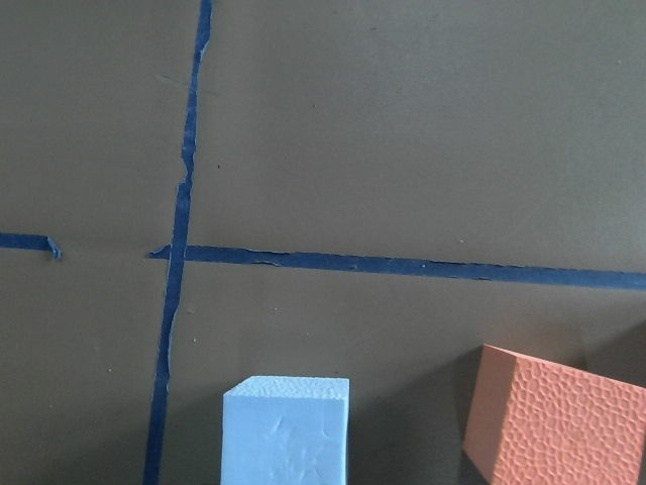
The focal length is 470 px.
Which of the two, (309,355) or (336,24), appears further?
(336,24)

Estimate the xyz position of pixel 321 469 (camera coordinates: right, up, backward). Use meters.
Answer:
(-0.001, -0.106, -0.217)

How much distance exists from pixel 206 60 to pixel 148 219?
0.372ft

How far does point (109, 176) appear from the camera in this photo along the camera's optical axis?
1.012 feet

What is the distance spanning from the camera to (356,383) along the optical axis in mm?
277

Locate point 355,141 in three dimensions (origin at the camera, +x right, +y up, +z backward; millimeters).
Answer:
(20, 63, -297)

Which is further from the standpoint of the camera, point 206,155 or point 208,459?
point 206,155

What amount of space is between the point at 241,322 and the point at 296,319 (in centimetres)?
3.4

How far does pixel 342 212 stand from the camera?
292 millimetres

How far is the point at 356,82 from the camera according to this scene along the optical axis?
302 mm

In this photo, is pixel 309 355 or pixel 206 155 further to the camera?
pixel 206 155

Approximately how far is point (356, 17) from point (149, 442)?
0.30 meters

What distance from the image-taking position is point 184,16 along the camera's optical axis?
0.32 meters

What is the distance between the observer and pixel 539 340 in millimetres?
271

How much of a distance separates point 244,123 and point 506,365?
0.21m

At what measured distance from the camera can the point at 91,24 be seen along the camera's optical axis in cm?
32.4

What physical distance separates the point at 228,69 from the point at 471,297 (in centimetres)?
21.4

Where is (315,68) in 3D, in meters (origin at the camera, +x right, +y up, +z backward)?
(-0.006, 0.113, -0.305)

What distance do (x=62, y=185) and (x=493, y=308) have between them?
0.29 m

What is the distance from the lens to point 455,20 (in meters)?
0.30

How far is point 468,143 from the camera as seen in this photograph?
0.29 meters
